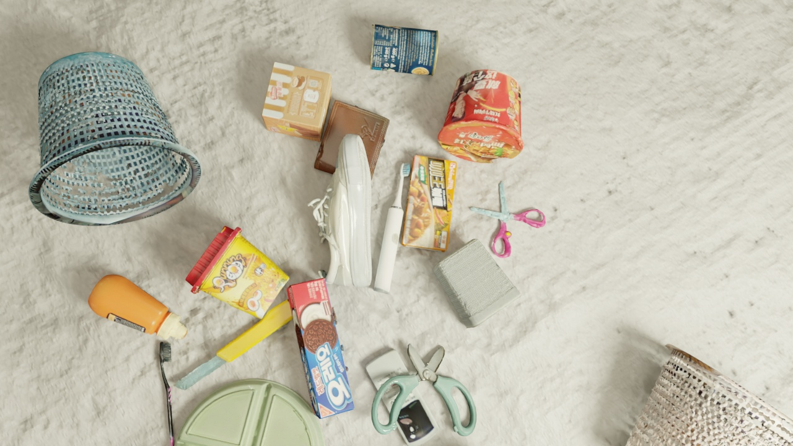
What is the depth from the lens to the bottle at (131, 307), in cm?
87.2
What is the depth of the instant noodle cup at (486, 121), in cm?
92.9
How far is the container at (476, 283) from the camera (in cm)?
90.5
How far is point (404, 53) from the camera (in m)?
0.924
